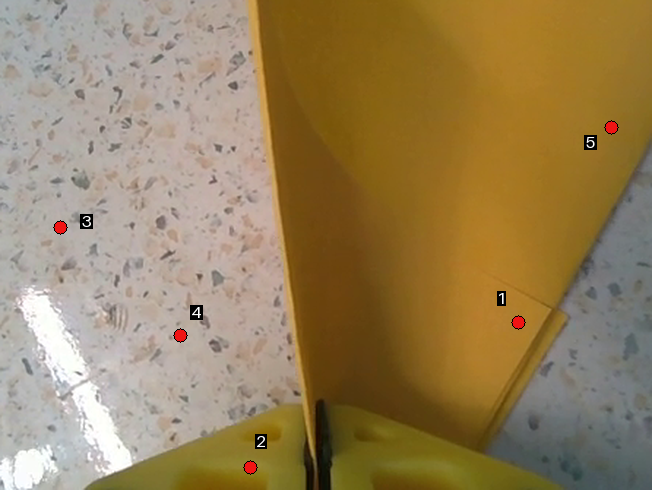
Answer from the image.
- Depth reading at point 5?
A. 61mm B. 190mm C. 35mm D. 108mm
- D.
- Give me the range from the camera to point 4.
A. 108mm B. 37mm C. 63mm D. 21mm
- A.
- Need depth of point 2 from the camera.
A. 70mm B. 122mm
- A.
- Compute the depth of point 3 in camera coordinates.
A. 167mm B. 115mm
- B.
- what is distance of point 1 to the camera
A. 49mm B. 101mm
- B.
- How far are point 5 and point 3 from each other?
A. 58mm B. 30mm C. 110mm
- C.
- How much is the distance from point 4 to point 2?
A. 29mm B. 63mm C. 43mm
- C.
